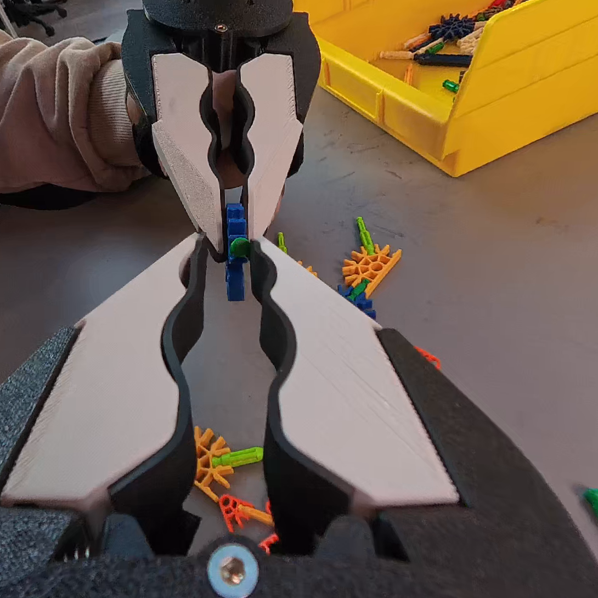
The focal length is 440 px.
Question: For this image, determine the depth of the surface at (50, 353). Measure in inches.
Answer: Maybe 3.3 inches.

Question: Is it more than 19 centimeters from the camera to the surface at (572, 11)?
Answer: Yes

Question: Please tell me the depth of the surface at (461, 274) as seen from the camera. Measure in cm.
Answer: Roughly 25.9 centimeters from the viewpoint.

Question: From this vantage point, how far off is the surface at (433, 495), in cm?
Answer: 6.9 centimeters, roughly.

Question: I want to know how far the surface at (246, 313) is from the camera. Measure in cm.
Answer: Maybe 25.9 centimeters.

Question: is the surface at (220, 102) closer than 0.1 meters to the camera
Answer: No

